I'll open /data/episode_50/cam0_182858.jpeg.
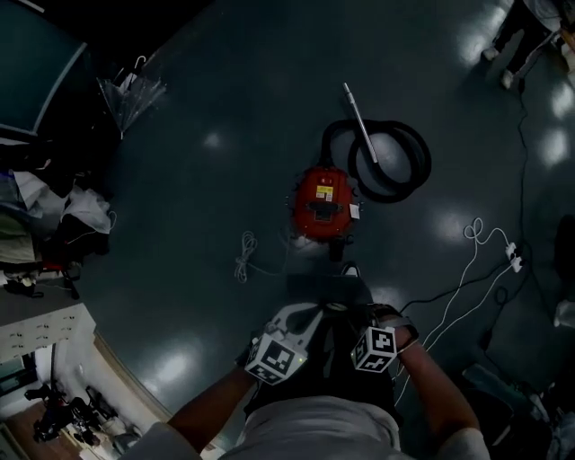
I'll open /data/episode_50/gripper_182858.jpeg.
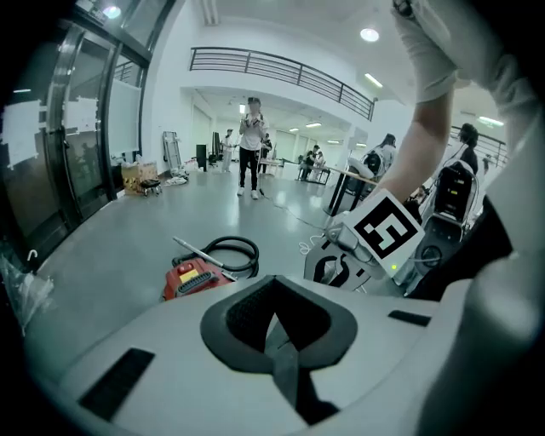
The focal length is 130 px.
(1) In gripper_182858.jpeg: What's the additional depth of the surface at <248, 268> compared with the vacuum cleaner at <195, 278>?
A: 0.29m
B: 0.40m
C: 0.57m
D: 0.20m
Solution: C
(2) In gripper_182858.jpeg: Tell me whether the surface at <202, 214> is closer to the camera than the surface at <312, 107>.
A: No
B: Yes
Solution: B
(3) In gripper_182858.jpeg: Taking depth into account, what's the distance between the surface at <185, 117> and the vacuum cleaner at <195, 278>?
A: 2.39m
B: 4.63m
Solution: B
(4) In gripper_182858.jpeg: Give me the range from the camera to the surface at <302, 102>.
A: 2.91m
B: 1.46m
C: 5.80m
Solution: A
